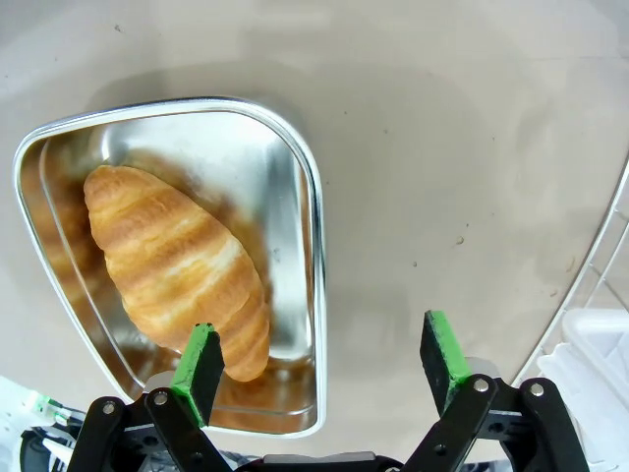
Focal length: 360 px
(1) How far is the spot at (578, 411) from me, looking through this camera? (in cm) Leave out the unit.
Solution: 9.2
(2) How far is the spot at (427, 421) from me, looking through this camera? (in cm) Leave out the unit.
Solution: 27.5
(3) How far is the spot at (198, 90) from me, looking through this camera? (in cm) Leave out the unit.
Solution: 14.0
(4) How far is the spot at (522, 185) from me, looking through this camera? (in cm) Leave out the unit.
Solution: 15.2
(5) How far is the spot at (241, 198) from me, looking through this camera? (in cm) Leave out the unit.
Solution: 16.9
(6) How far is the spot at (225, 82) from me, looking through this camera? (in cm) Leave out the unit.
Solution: 13.8
